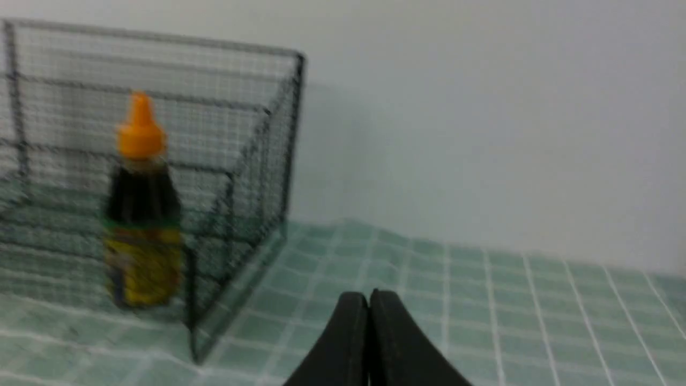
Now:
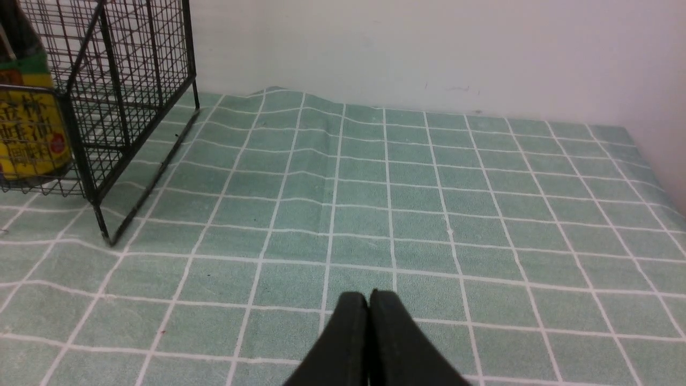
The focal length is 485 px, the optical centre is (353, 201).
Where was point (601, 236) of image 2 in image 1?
out of view
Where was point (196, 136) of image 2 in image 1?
[279, 263]
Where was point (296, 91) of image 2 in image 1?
[368, 224]
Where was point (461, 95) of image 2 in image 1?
[519, 237]
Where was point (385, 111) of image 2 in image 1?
[448, 247]
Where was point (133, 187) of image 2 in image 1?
[222, 309]
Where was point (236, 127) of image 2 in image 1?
[313, 256]
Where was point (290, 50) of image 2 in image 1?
[365, 190]
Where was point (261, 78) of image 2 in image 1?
[337, 210]
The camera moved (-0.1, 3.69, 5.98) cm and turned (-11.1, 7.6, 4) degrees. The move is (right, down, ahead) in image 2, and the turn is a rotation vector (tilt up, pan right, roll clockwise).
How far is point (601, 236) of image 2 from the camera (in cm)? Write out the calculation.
Same point in image 1: out of view, so can't triangulate
Estimated depth: about 41.7 cm
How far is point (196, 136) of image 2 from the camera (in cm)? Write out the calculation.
Same point in image 1: (279, 263)
Lens distortion: small
Without the rotation = (279, 263) rotated by (11.1, -7.6, -4) degrees = (213, 176)
Disparity in y = 176 - 136 = 40 px
Pixels from centre = 176 - 201 = -25 px
Depth = (focal length * move down - pixels from centre * move ahead) / disparity = (485 * 3.69 - (-25) * 5.98) / 40 = (1789.65 - (-149.5)) / 40 = 1939.15 / 40 = 48.5 cm
